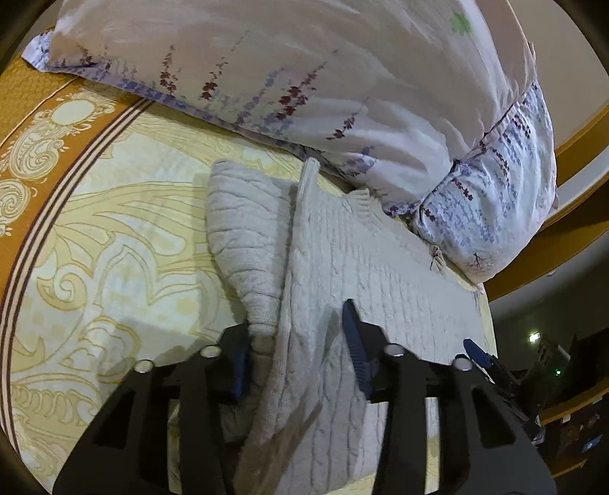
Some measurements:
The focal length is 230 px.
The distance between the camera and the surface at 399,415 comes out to 2 inches.
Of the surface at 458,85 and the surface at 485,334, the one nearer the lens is the surface at 458,85.
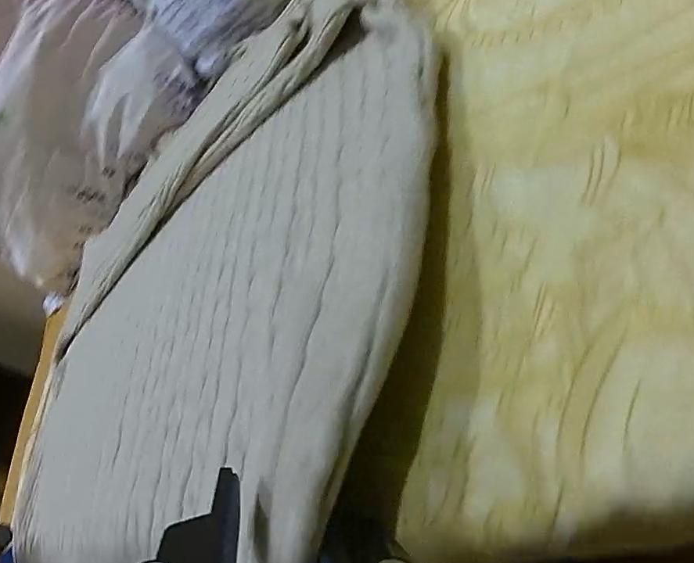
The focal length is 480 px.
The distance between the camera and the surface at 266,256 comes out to 8 inches.
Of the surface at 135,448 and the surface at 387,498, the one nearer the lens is the surface at 387,498.
